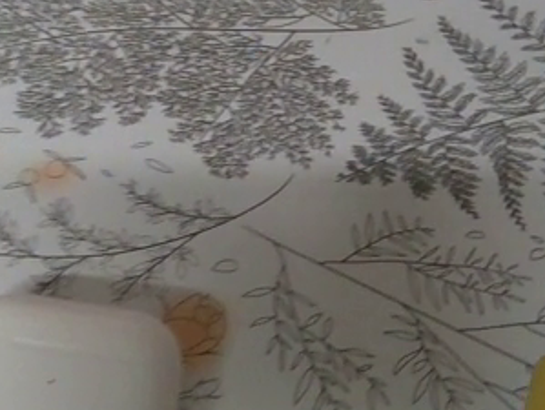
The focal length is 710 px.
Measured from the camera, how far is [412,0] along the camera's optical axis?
251mm

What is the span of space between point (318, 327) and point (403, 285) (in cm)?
2.7

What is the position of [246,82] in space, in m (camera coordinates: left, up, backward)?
(0.009, 0.041, -0.236)

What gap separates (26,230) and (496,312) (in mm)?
137

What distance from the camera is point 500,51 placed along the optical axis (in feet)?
0.79

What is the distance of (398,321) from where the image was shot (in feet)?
0.67

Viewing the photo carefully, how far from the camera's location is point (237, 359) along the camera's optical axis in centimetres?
20.0

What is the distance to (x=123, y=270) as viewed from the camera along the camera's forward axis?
0.21m

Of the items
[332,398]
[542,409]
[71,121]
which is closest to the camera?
[542,409]

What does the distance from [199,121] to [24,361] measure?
0.09m

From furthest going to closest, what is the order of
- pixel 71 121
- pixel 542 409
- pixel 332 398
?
pixel 71 121
pixel 332 398
pixel 542 409

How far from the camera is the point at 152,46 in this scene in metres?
0.24

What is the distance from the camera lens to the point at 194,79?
0.24 metres

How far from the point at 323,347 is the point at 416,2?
0.12 meters

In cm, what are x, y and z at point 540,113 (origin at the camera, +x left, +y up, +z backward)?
(-8.2, 2.9, -23.3)

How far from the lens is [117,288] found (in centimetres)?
20.7

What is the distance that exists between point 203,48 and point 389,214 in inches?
3.30

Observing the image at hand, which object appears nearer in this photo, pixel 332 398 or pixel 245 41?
pixel 332 398

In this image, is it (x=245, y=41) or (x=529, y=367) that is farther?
(x=245, y=41)

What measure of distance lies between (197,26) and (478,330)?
0.13 m

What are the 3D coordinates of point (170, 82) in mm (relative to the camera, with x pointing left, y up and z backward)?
(34, 41, -236)

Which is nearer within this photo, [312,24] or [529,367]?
[529,367]

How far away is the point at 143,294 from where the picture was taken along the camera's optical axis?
0.21m
